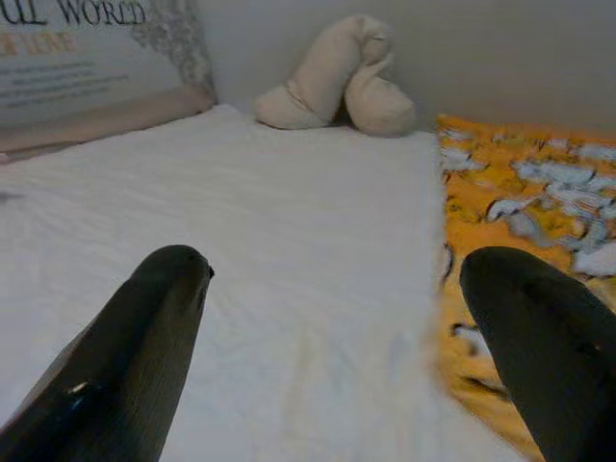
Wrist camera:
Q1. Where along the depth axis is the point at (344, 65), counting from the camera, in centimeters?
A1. 107.8 cm, roughly.

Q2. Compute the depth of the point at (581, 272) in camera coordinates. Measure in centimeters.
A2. Roughly 46.3 cm.

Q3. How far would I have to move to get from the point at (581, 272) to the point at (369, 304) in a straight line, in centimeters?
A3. It's about 26.6 cm.

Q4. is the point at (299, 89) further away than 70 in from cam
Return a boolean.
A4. false

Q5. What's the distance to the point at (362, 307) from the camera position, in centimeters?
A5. 41.0 cm or so.

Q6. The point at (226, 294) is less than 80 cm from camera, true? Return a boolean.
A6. true

